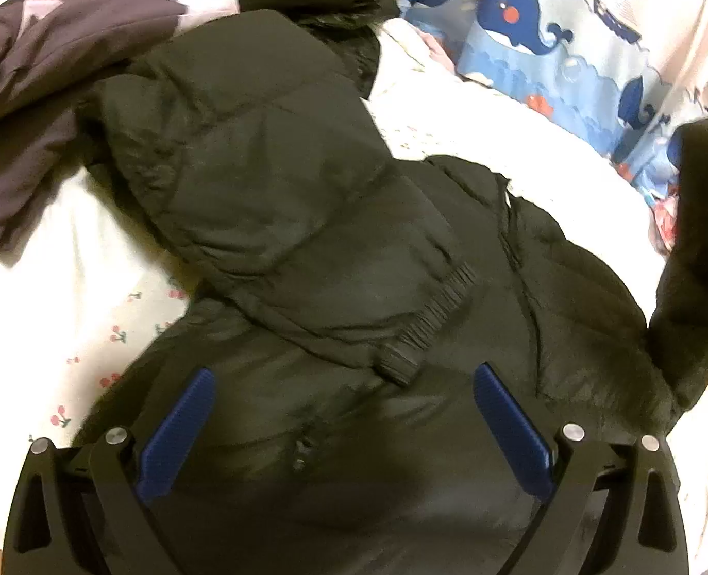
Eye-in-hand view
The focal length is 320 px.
Q: The spot at 318,387 or the spot at 389,163, farther from camera?
1: the spot at 389,163 2: the spot at 318,387
A: 1
Q: Say the depth of the spot at 503,152.
1: 1049 millimetres 2: 625 millimetres 3: 373 millimetres 4: 1758 millimetres
A: 2
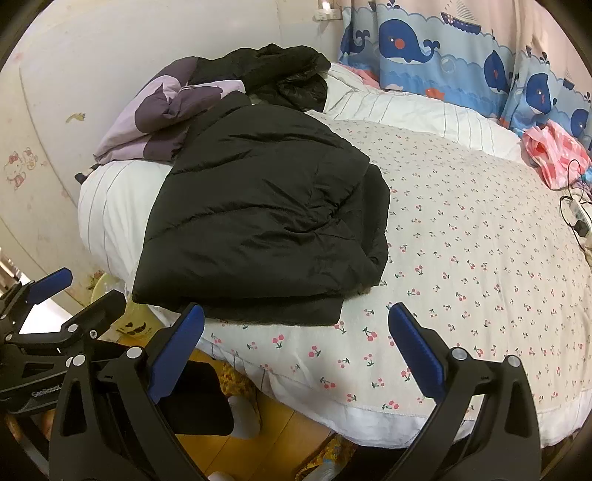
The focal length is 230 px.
Q: The spot at 440,241 or the spot at 164,160, farther from camera?
1: the spot at 164,160 2: the spot at 440,241
A: 1
Q: Say the depth of the spot at 184,349.
1: 146 millimetres 2: 32 millimetres 3: 53 millimetres 4: 88 millimetres
A: 4
